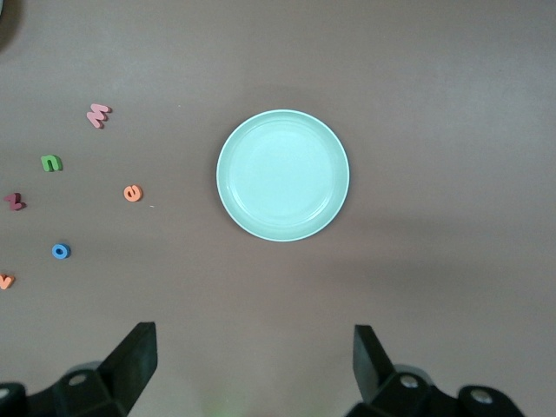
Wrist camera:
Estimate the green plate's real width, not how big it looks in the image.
19.9 centimeters
